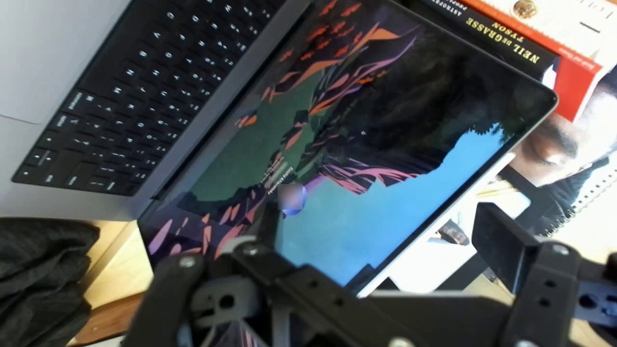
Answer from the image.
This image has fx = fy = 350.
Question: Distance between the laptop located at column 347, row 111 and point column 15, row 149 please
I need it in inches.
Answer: 10

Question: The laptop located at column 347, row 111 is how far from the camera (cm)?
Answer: 30

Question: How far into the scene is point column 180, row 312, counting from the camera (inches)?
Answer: 3

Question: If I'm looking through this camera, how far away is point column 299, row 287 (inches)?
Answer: 4

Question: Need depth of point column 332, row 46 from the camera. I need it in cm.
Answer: 32

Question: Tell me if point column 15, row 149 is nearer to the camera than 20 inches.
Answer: Yep.

